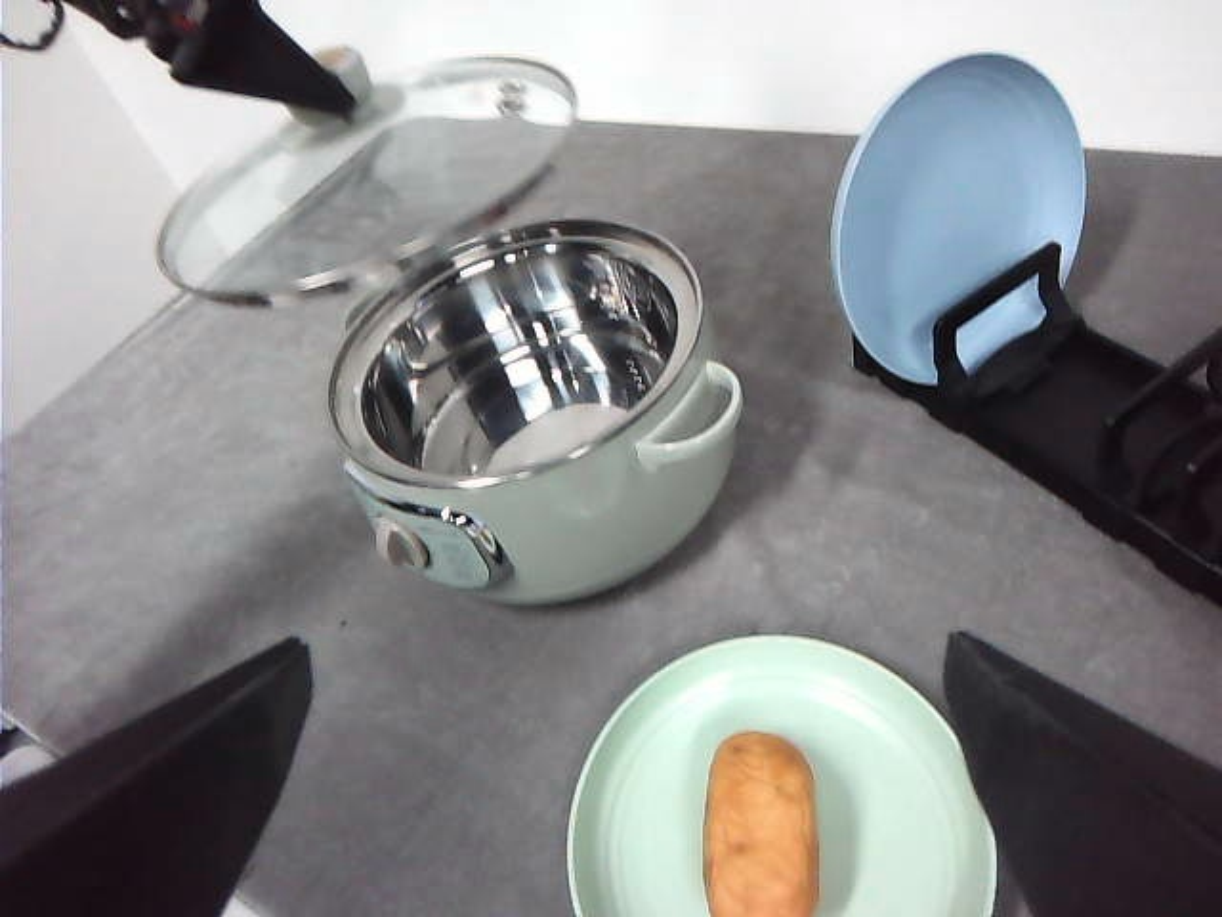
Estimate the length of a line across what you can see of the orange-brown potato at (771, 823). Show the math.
Real size ~ 4.9 cm
Edge pixels: (705, 823), (816, 823)
Size in pixels = 816 - 705 = 111 px
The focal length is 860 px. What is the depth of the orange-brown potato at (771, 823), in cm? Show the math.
Depth = focal length * real size / size in pixels = 860 * 4.9 / 111 = 38.0 cm
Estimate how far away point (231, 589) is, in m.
0.63
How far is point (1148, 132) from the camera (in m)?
0.71
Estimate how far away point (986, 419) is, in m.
0.55
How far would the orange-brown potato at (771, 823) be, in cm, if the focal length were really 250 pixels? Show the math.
Depth = focal length * real size / size in pixels = 250 * 4.9 / 111 = 11.0 cm
